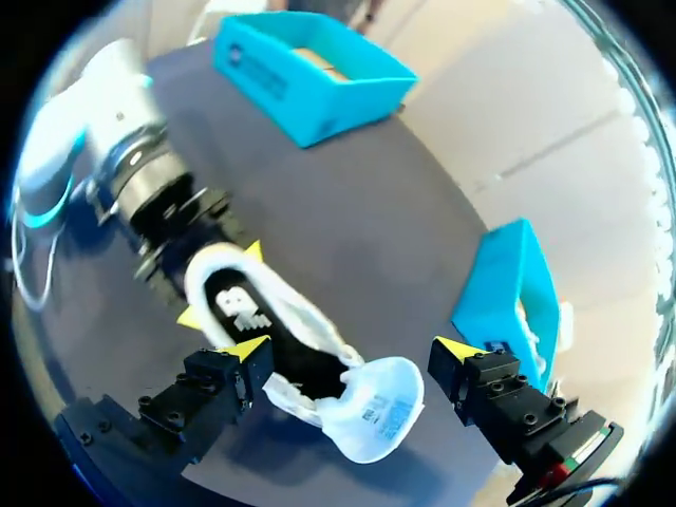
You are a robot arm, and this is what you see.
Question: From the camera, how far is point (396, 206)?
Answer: Point (396, 206) is at a depth of 40cm.

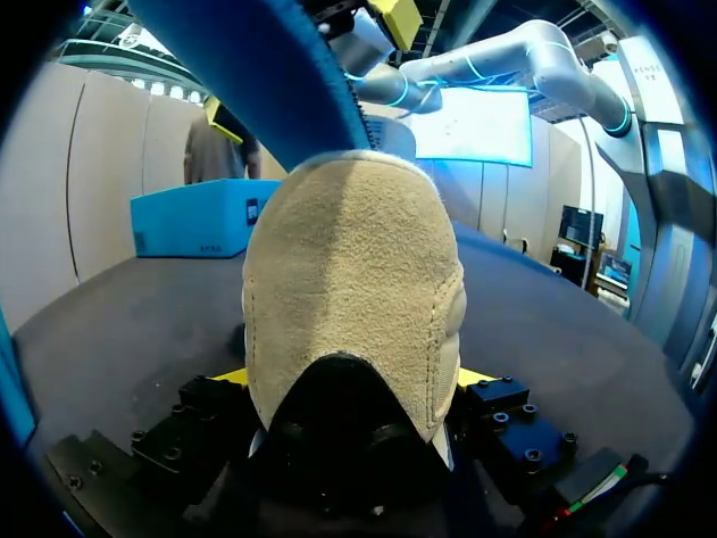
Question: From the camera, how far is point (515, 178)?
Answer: Point (515, 178) is at a depth of 181cm.

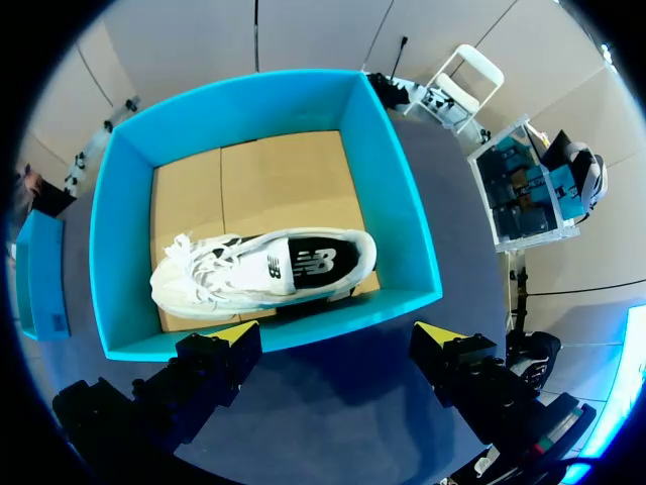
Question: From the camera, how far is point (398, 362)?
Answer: Point (398, 362) is at a depth of 30cm.

